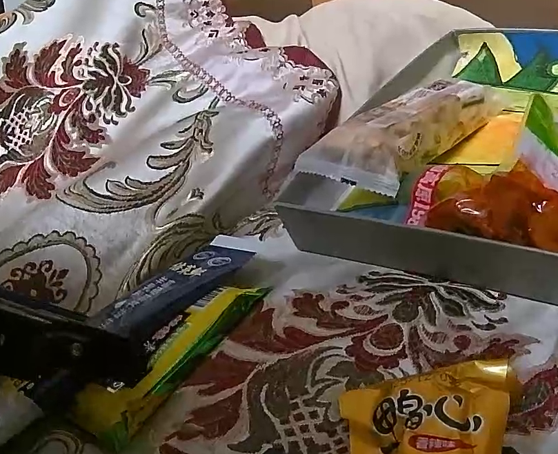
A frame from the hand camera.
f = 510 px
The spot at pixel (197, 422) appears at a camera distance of 18 cm.
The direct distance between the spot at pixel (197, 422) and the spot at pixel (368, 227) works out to 12 cm.
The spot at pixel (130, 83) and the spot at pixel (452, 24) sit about 28 cm from each other.
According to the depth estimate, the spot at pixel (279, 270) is 27 cm from the camera.
